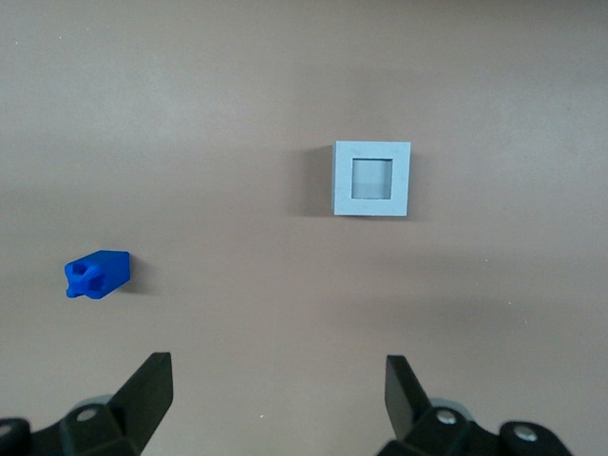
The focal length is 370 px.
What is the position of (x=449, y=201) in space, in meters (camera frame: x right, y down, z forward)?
(0.206, -0.039, 0.532)

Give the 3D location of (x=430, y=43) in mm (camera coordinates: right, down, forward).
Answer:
(167, -253, 495)

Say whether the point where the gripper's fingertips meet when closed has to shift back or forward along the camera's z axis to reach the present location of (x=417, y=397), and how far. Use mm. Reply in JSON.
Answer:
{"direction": "back", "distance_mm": 48}

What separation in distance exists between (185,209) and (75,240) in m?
0.176

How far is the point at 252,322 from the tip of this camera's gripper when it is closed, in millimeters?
427

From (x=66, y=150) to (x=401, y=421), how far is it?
581 millimetres

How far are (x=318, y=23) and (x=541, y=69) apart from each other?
1.027 feet

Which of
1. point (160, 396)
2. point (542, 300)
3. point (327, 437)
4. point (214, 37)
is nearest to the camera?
point (160, 396)

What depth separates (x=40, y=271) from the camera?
55.2 cm

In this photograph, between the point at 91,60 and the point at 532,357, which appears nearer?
the point at 91,60

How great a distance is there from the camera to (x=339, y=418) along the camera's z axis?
1.944 feet

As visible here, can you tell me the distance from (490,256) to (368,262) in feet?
0.603

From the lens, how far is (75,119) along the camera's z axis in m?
0.514

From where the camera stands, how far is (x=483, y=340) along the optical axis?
56.9cm

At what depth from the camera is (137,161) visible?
52.4 cm

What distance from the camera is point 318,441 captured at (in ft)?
1.967

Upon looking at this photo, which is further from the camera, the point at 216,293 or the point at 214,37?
the point at 216,293

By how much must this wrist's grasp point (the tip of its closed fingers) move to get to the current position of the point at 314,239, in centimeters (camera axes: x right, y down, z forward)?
(1.9, -3.7, 38.8)

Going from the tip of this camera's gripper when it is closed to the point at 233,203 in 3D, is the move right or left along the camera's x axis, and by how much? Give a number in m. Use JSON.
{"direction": "left", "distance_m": 0.100}

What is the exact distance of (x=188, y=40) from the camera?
0.496 metres

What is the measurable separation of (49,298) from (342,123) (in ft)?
1.696

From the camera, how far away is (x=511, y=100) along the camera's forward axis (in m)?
0.507

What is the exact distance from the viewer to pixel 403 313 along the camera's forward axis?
562 millimetres

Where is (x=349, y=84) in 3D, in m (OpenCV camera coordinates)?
(0.056, -0.200, 0.505)

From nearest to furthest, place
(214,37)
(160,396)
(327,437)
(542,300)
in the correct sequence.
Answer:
(160,396)
(214,37)
(542,300)
(327,437)

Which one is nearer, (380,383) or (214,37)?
(214,37)

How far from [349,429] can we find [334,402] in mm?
56
